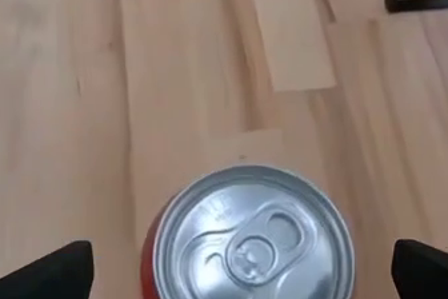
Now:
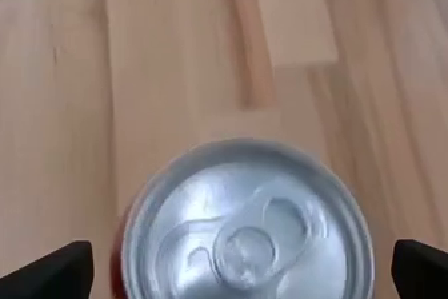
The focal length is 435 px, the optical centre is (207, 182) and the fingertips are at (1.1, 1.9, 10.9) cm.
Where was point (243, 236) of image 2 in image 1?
[250, 243]
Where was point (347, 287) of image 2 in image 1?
[333, 283]
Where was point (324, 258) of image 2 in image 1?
[315, 259]
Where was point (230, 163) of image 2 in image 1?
[238, 185]
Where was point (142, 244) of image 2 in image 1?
[168, 252]
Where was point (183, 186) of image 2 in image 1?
[200, 204]
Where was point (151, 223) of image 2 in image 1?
[175, 235]
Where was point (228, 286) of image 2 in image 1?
[238, 283]
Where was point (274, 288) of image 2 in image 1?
[274, 284]
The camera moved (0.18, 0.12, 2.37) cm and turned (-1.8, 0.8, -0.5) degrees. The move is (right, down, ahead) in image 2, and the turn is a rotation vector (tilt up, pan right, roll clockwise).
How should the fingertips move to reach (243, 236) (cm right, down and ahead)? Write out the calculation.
Same point in image 1: (250, 243)
Lens distortion: small
With the camera's turn undone = (250, 243) rotated by (1.8, -0.8, 0.5) degrees = (243, 229)
Shift in y = 229 - 236 = -7 px, too small to triangulate
Depth by eye ≈ 9.3 cm
Right of the camera = (x - centre x) × depth / focal length = (243 - 207) × 9.3 / 435 = 0.8 cm
Down from the camera = (y - centre y) × depth / focal length = (236 - 182) × 9.3 / 435 = 1.2 cm
Offset = (right, down, depth) - fingertips = (0.8, 1.2, 9.3) - (1.1, 1.9, 10.9) = (-0.3, -0.7, -1.6) cm
Between the fingers? maybe
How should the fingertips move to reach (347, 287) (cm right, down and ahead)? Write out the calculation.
Same point in image 1: (333, 283)
Lens distortion: small
With the camera's turn undone = (333, 283) rotated by (1.8, -0.8, 0.5) degrees = (325, 269)
Shift in x = 325 - 347 = -22 px
Pixels from centre = 325 - 207 = 118 px
Depth = (focal length × move right - pixels from centre × move ahead) / shift = (435 × 0.18 - 118 × 2.37) / (-22) = (78.3 - 279.66) / (-22) = -201.36 / (-22) = 9.2 cm
Right of the camera = (x - centre x) × depth / focal length = (347 - 207) × 9.2 / 435 = 3.0 cm
Down from the camera = (y - centre y) × depth / focal length = (287 - 182) × 9.2 / 435 = 2.2 cm
Offset = (right, down, depth) - fingertips = (3.0, 2.2, 9.2) - (1.1, 1.9, 10.9) = (1.9, 0.3, -1.7) cm
Between the fingers? yes
